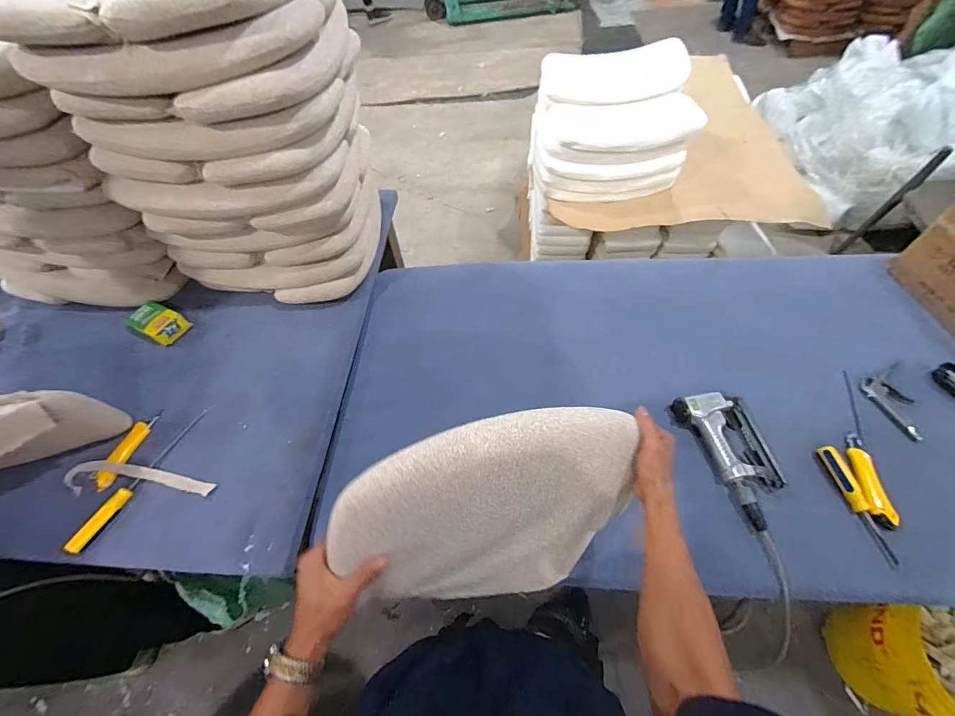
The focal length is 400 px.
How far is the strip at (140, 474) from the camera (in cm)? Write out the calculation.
Edges: (64, 481), (216, 484)
Physical span ≈ 29.7 cm
Apparent span = √((216 - 64)² + (484 - 481)²) = 152 px
Depth = focal length · physical span / apparent span = 400 · 29.7 / 152 = 78.2 cm
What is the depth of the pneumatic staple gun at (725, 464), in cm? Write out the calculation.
Edges: (673, 399), (767, 528)
Physical span ≈ 30.3 cm
Apparent span = √((767 - 673)² + (528 - 399)²) = 160 px
Depth = focal length · physical span / apparent span = 400 · 30.3 / 160 = 75.8 cm
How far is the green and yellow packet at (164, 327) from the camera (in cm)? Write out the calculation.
Edges: (134, 311), (183, 336)
Physical span ≈ 13.7 cm
Apparent span = √((183 - 134)² + (336 - 311)²) = 55 px
Depth = focal length · physical span / apparent span = 400 · 13.7 / 55 = 99.6 cm
